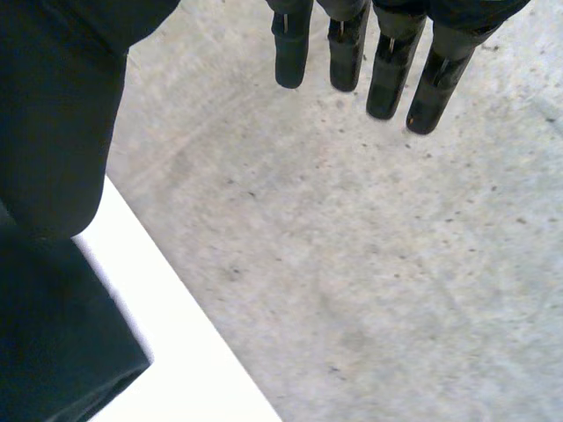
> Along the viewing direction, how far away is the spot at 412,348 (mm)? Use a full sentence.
The spot at 412,348 has a depth from the camera of 488 mm.
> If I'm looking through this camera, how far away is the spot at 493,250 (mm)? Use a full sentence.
The spot at 493,250 appears at a camera distance of 479 mm.
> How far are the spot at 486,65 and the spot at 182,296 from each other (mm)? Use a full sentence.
The segment joining the spot at 486,65 and the spot at 182,296 has a length of 548 mm.
